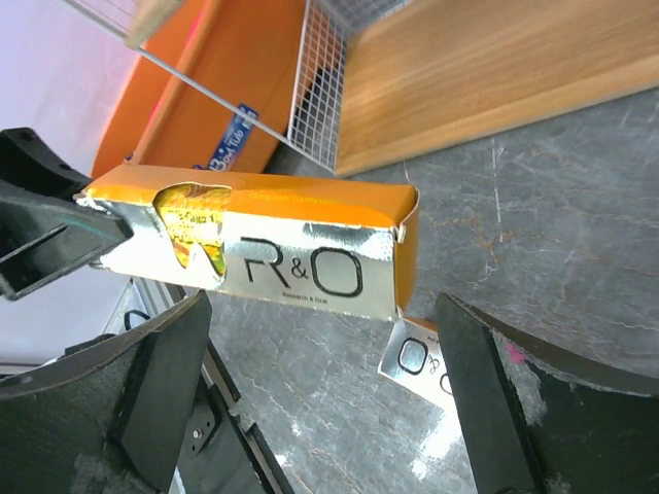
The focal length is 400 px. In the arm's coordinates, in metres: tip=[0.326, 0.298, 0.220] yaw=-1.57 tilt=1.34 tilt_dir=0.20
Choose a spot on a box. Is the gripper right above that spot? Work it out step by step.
Box: at (323, 244)
Where the gripper would land: (380, 321)
Error right in the image ≈ -0.007 m
Error up in the image ≈ 0.029 m
Image right, in the arm's axes = (cos(yaw), sin(yaw)) = (cos(-1.57), sin(-1.57)) = (0.001, -1.000)
Image up, in the arm's axes = (-sin(yaw), cos(yaw)) = (1.000, 0.001)
Move = error right * image right + error up * image up = -0.007 * (0.001, -1.000) + 0.029 * (1.000, 0.001) = (0.029, 0.007) m
New position = tip + move = (0.326, 0.298) + (0.029, 0.007) = (0.355, 0.305) m
Distance to move = sqrt(0.029^2 + 0.007^2) = 0.030 m
Lined up (within 0.02 m)? 0.030 >= 0.02, so no
